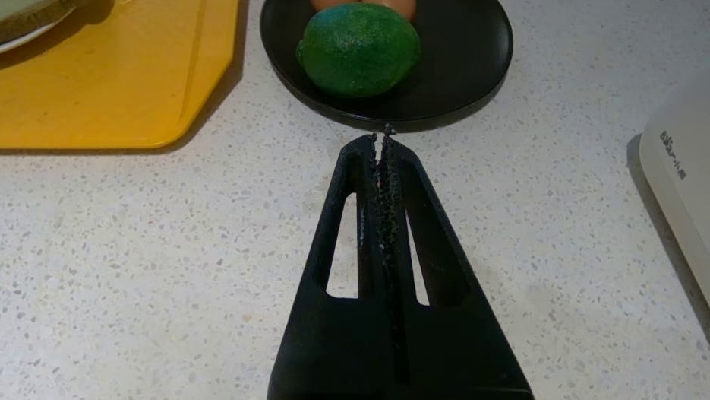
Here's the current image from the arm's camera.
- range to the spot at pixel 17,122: 33.2 cm
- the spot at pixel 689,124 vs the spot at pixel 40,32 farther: The spot at pixel 40,32
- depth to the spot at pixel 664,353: 29.7 cm
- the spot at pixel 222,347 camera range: 27.4 cm
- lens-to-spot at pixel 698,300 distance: 31.6 cm
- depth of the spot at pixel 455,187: 33.9 cm
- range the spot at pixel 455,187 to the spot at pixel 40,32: 33.2 cm
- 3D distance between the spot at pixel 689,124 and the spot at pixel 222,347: 30.6 cm
